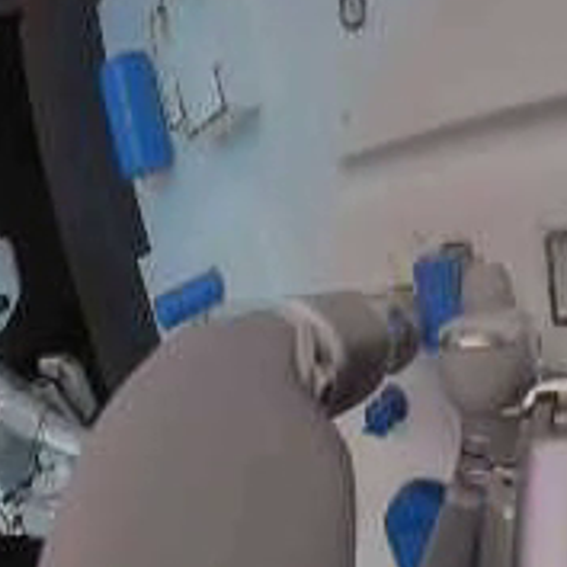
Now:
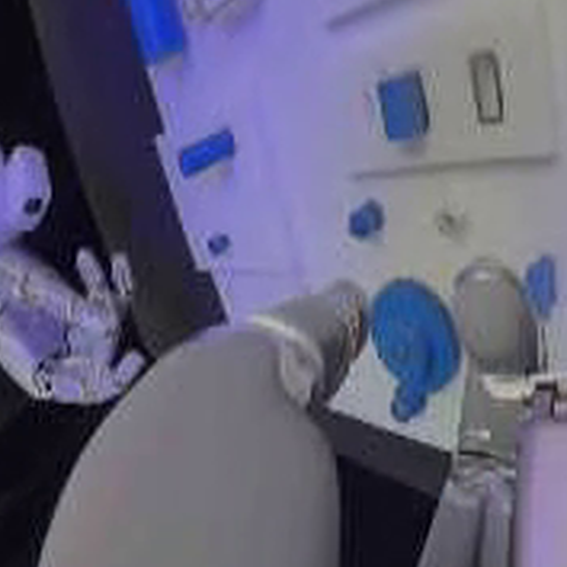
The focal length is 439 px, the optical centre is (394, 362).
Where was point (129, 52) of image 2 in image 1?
[111, 161]
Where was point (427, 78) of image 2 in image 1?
[480, 252]
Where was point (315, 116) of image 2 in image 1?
[323, 277]
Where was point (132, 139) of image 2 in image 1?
[117, 252]
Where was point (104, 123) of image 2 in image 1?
[90, 227]
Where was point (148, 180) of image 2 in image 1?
[133, 301]
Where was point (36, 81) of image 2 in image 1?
[27, 168]
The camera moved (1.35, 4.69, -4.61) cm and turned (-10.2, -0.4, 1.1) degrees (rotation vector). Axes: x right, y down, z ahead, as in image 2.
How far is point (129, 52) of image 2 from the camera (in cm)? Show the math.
Match in image 1: (111, 161)
Lens distortion: too large to triangulate
Depth ≈ 32.5 cm
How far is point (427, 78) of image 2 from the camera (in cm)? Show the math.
Match in image 1: (480, 252)
Lens distortion: too large to triangulate
Depth ≈ 17.5 cm
